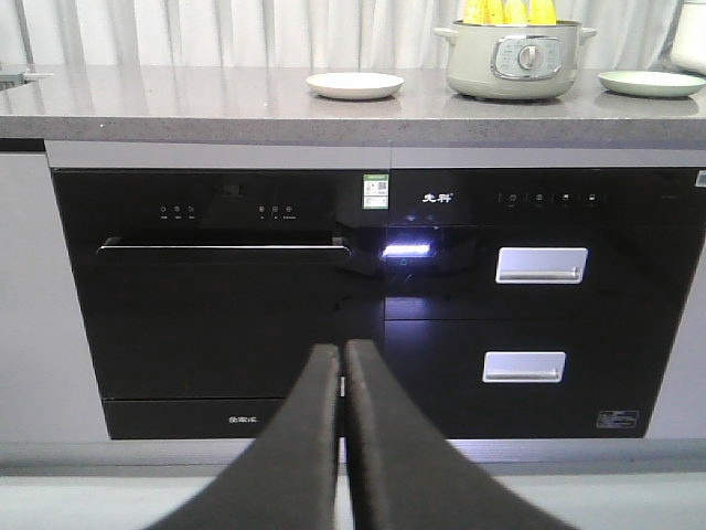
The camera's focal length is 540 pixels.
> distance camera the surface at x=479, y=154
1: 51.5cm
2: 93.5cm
2
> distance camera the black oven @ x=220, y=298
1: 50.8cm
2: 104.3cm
2
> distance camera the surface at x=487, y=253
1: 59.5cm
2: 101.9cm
2
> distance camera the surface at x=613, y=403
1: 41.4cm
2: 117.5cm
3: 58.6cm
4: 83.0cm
2
